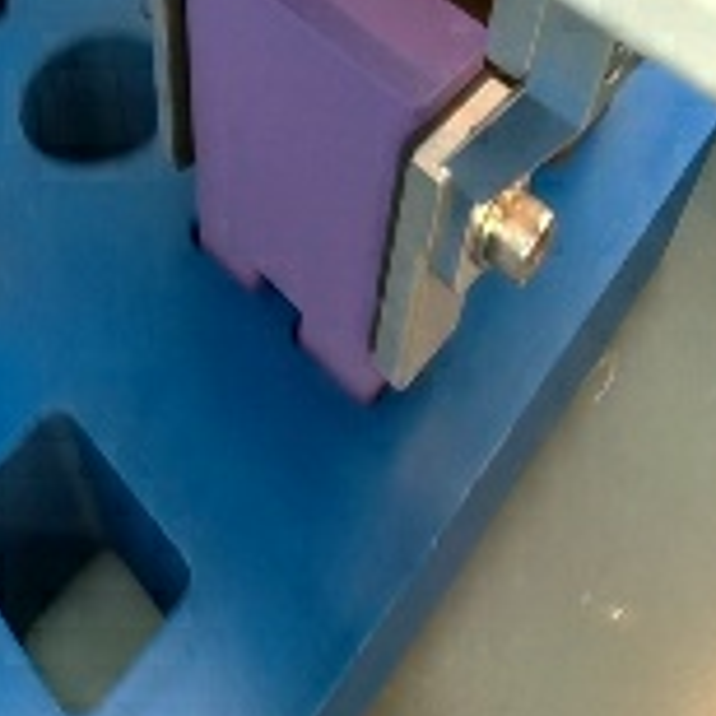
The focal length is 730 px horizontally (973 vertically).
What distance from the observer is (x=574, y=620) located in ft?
0.610

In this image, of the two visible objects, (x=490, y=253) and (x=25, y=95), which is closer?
(x=490, y=253)

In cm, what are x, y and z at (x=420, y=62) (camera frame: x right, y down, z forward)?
(0.9, -3.5, 11.7)

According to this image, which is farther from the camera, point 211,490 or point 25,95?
point 25,95

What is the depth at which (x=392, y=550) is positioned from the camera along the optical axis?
13.5cm

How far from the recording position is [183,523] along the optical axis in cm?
13.4

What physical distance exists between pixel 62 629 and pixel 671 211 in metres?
0.176

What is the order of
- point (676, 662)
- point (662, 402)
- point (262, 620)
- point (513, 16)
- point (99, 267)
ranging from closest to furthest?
point (513, 16), point (262, 620), point (99, 267), point (676, 662), point (662, 402)

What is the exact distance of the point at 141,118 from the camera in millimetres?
214

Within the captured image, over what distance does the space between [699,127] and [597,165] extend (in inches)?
1.17

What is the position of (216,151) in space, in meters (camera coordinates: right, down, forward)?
(-0.030, -0.033, 0.152)

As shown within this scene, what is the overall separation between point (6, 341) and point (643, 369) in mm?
174

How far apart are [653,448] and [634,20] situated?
0.156 m

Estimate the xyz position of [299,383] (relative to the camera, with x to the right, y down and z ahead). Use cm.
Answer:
(-1.2, 0.4, 15.0)

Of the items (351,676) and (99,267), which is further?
(99,267)

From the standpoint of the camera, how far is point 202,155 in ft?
0.513

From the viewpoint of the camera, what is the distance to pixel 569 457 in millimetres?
207

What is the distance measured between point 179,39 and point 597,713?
146 mm

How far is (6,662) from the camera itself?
0.119 m

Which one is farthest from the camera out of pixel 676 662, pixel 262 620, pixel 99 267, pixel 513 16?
pixel 676 662

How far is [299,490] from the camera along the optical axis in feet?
0.457

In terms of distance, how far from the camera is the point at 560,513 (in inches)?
7.84

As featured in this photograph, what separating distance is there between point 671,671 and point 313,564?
9.9 centimetres
